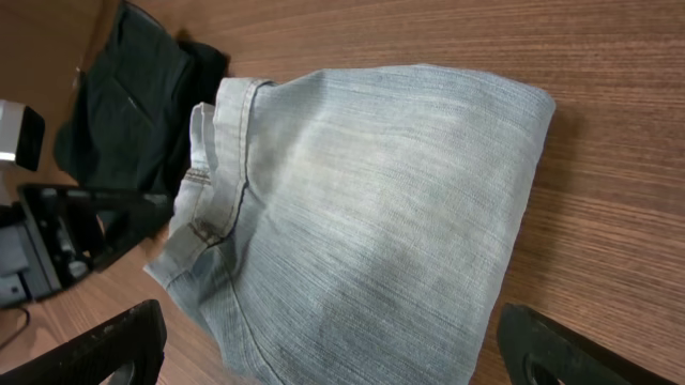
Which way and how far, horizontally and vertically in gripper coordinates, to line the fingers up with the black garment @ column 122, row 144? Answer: left: 276 mm, down: 56 mm
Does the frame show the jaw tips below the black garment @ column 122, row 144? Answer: yes
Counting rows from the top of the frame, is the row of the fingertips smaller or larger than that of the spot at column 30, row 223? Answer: larger
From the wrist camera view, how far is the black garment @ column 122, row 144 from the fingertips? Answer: approx. 446 mm
